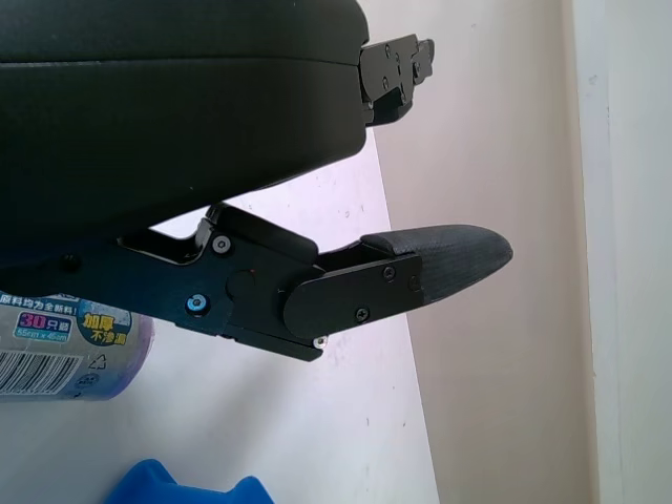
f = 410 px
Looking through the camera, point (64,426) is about 179 mm away.
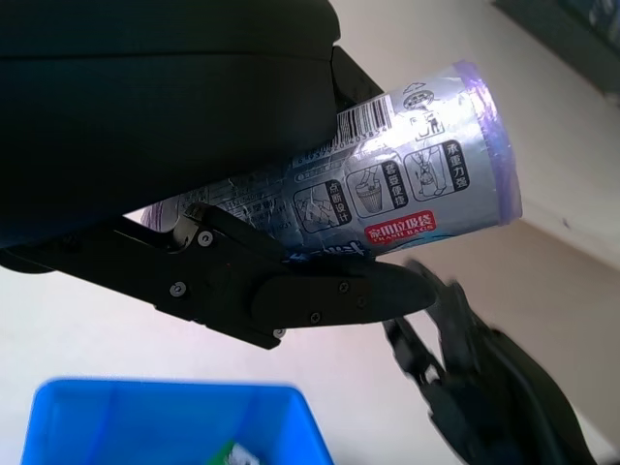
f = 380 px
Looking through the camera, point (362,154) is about 91 mm away.
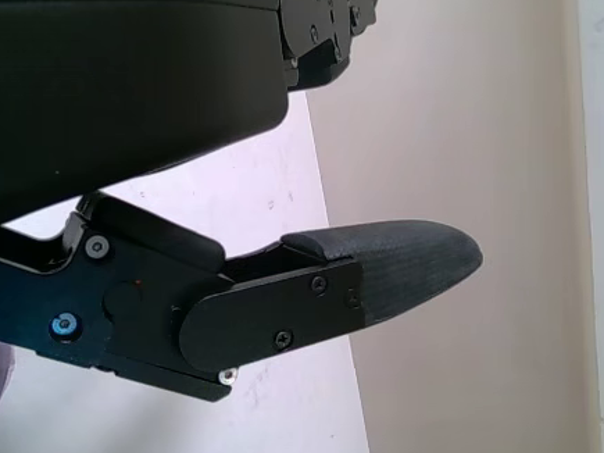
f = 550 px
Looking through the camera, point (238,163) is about 422 mm away.
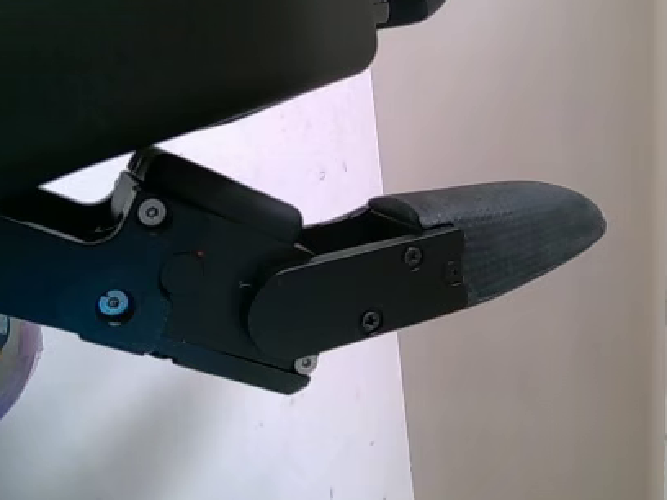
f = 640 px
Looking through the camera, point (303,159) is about 451 mm away.
